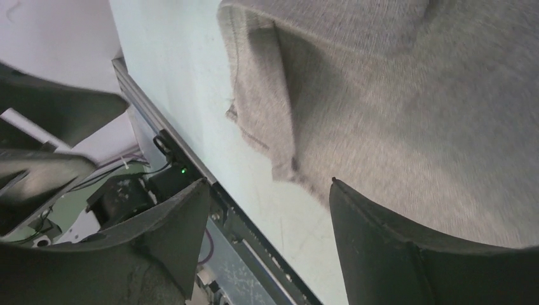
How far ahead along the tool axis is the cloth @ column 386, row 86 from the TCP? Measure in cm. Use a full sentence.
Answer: Looking down the gripper's axis, the fingertips are behind the cloth by 3.4 cm.
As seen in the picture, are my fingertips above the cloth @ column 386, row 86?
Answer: No.
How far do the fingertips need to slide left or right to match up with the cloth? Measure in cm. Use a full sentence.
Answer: Compared with the fingertips, the cloth sits off to the side by 6.1 cm right.
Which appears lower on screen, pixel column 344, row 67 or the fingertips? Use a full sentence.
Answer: The fingertips are lower in the 2D image.
